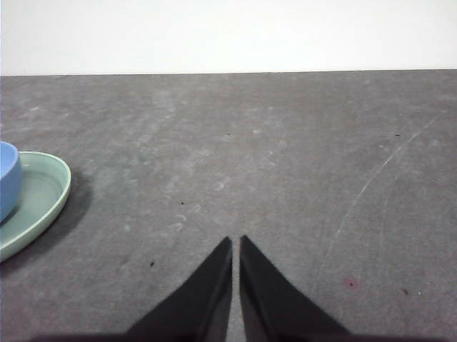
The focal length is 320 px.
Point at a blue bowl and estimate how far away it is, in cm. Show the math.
Position in the image: (13, 162)
Edge pixels: (11, 144), (11, 211)
Size in pixels = 211 − 144 = 67 px
Real size ≈ 6.8 cm
Depth = focal length × real size / size in pixels = 320 × 6.8 / 67 = 32.5 cm
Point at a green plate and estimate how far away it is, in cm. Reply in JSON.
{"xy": [46, 174], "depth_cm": 37.5}
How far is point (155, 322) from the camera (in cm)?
7.1
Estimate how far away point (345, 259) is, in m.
0.26
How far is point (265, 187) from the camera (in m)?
0.35
